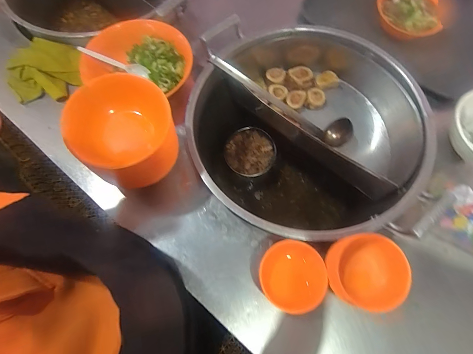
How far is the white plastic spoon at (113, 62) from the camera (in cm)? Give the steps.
Edge pixels: (79, 51), (150, 72)
Actual size parallel to the image plane ≈ 15.7 cm
Size in pixels = √((150 − 79)² + (72 − 51)²) = 74 px
Focal length ≈ 270 px
Distance from the camera = focal length × actual size ÷ size in pixels = 270 × 15.7 ÷ 74 = 57.3 cm
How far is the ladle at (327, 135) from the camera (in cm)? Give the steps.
Edge pixels: (210, 61), (353, 130)
Actual size parallel to the image plane ≈ 35.0 cm
Size in pixels = √((353 − 210)² + (130 − 61)²) = 159 px
Distance from the camera = focal length × actual size ÷ size in pixels = 270 × 35.0 ÷ 159 = 59.4 cm
